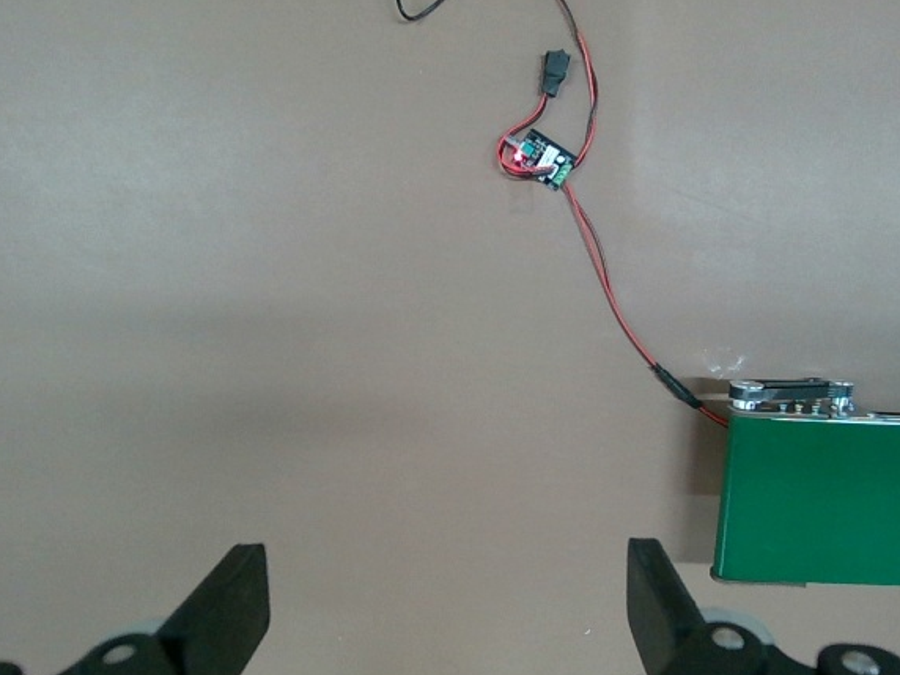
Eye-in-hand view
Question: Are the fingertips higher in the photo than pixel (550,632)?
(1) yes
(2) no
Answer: (1) yes

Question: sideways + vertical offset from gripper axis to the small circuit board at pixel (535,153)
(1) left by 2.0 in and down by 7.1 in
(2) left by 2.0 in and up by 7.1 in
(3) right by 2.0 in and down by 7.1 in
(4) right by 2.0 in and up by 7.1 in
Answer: (4) right by 2.0 in and up by 7.1 in

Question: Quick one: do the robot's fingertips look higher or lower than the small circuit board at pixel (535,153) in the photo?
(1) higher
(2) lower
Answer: (2) lower

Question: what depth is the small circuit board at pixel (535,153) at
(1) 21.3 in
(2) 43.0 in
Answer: (1) 21.3 in

